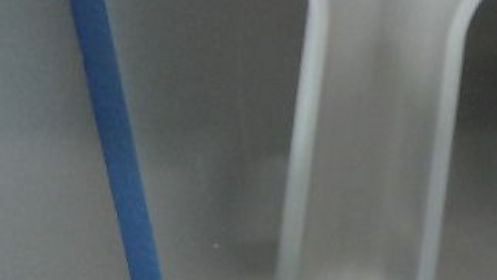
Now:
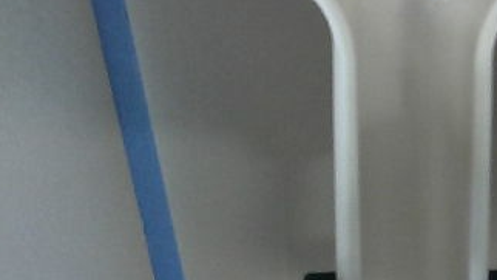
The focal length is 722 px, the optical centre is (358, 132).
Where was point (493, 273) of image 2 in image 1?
on the gripper
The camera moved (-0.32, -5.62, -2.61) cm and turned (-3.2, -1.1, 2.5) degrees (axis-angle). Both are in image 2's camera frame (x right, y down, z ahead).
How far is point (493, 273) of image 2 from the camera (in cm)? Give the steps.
Same point in image 1: it moves with the camera, so can't triangulate
Depth by eye ≈ 15.3 cm
